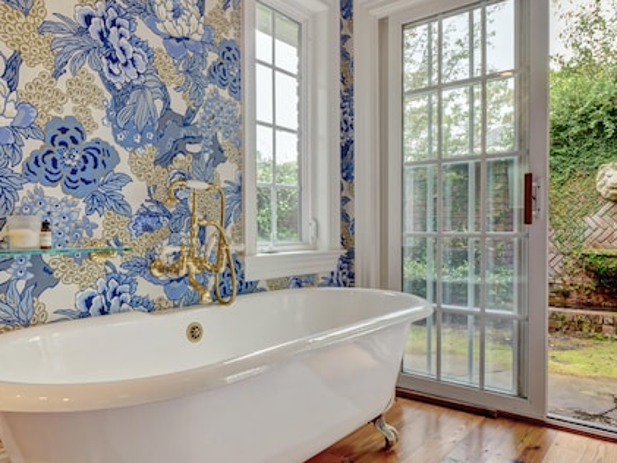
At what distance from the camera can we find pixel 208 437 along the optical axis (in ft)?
3.55

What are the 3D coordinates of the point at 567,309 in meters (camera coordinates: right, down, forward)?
(2.63, 0.80, 4.87)

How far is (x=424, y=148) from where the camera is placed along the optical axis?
258cm

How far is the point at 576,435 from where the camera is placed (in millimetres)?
2070

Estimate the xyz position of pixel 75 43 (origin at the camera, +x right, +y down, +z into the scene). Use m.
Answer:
(-0.80, -0.65, 1.58)

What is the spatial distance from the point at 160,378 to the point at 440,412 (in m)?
1.80

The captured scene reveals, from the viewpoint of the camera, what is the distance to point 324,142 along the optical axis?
8.94ft

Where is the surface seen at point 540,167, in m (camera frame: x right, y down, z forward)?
(1.06, -0.29, 2.21)

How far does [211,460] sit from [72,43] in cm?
140

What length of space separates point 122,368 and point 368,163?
176 cm

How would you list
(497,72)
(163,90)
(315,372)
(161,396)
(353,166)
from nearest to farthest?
(161,396), (315,372), (163,90), (497,72), (353,166)

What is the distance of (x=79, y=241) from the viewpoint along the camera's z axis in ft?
5.18

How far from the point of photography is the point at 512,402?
88.7 inches

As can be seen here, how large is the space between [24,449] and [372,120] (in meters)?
2.33

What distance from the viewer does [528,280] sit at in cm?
224

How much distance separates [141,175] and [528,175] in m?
1.71

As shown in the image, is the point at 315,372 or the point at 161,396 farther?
the point at 315,372

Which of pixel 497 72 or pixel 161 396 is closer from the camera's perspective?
pixel 161 396

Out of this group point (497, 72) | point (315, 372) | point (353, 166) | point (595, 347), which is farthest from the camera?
point (595, 347)

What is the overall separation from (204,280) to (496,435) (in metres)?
1.44

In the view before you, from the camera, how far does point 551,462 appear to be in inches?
71.6

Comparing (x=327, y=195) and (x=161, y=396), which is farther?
(x=327, y=195)

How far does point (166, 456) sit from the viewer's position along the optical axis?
1.01 meters
